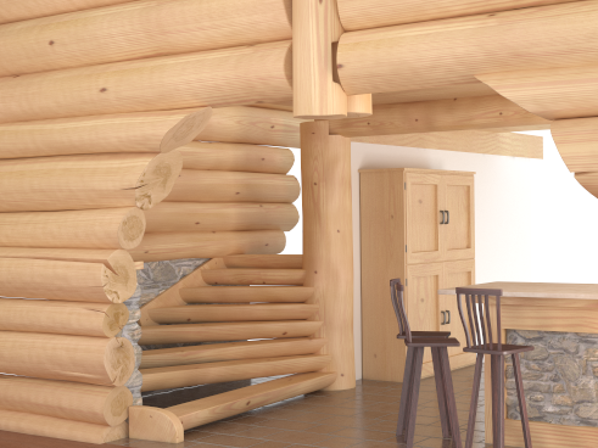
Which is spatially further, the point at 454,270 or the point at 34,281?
the point at 454,270

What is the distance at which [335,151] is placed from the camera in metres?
11.7

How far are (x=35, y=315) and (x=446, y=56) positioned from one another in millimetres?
4427

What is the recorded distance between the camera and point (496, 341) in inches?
346

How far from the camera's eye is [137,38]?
28.7 feet

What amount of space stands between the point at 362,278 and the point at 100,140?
437 cm

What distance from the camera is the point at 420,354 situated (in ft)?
28.4

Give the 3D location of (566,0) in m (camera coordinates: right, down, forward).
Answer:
(1.68, -1.40, 6.85)

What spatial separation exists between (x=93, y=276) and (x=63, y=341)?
712mm

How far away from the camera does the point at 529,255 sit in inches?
652

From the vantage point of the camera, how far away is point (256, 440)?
906 cm

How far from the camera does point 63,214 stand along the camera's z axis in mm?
9425

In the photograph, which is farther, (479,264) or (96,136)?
(479,264)

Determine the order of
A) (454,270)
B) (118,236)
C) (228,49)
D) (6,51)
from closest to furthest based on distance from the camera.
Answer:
(228,49)
(118,236)
(6,51)
(454,270)

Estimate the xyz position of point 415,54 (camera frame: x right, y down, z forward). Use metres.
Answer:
(0.78, -1.14, 7.28)

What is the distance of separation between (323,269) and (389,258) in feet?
3.02

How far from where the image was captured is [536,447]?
8610mm

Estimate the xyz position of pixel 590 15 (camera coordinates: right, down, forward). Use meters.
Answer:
(1.77, -1.27, 6.63)

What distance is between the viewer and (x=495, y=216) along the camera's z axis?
1552 cm

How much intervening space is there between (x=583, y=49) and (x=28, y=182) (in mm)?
5074

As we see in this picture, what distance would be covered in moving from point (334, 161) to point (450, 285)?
2.44 meters

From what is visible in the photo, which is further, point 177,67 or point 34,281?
point 34,281

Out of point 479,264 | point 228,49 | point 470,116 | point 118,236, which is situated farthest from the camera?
point 479,264
